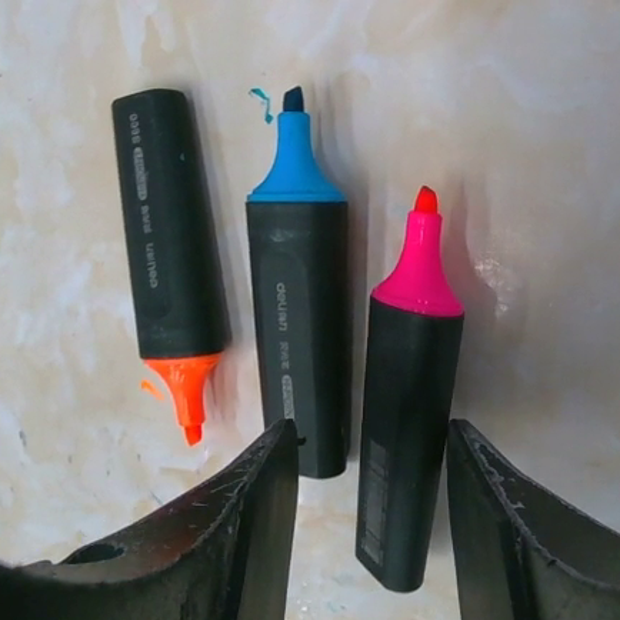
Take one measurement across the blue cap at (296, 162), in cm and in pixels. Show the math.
Real size ≈ 2.2 cm
Edges: (296, 112), (296, 202)
Apparent size = 202 - 112 = 90 px
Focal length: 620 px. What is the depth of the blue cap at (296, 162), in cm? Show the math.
Distance = focal length × real size / apparent size = 620 × 2.2 / 90 = 15.2 cm
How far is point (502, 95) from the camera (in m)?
0.139
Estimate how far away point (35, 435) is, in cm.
23.3
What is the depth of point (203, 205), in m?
0.175
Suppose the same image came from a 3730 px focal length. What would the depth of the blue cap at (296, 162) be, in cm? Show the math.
Distance = focal length × real size / apparent size = 3730 × 2.2 / 90 = 91.2 cm
